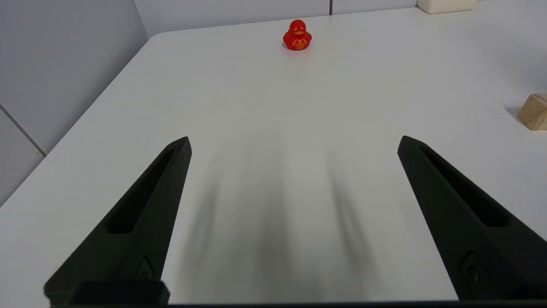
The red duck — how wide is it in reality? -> ~0.038m.
